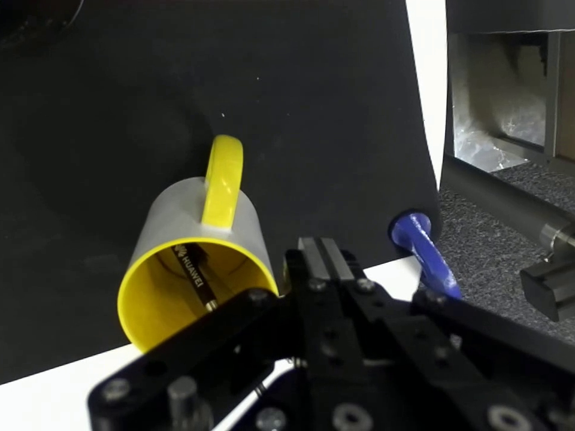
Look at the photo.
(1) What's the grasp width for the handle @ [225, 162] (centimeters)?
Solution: 1.7 cm wide.
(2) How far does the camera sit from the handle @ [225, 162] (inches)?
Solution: Looks like 8.5 in.
